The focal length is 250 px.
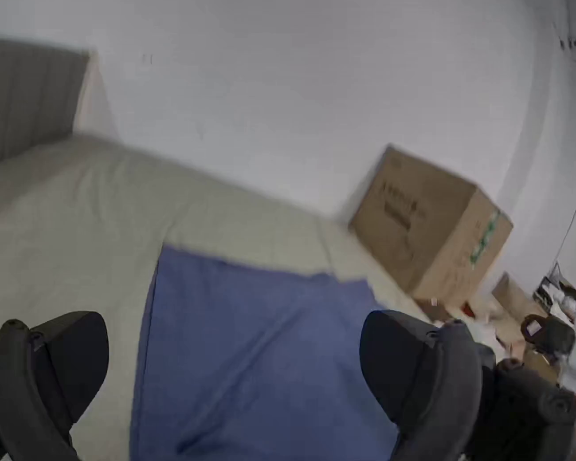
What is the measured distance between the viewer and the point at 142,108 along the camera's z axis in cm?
87.6

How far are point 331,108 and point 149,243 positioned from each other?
3.266ft

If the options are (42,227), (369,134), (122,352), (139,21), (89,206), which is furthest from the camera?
(369,134)

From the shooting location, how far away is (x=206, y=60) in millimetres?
848

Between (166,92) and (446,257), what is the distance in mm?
1337

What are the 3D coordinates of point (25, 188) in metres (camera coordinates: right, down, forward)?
(-0.566, -0.074, 0.335)

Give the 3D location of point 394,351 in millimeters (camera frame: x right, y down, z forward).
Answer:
(37, 41, 77)

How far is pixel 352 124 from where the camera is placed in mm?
1147

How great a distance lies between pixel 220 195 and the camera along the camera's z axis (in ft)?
2.790

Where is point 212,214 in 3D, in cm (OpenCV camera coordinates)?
(-21.9, -4.6, 70.7)

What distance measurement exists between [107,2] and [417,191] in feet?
5.342

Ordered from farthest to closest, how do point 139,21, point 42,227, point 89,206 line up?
1. point 139,21
2. point 89,206
3. point 42,227

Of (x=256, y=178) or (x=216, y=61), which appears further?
(x=256, y=178)

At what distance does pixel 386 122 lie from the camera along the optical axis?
1182mm

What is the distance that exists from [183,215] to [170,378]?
1.431 ft

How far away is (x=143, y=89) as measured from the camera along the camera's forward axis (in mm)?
835

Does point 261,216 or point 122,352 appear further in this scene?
point 261,216

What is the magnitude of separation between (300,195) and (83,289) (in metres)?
1.079

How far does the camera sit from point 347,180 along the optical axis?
1.291 meters

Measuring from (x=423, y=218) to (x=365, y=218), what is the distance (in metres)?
0.381

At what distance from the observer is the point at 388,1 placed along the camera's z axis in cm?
85.3

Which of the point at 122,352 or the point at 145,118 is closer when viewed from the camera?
the point at 122,352

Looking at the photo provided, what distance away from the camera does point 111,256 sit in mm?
374
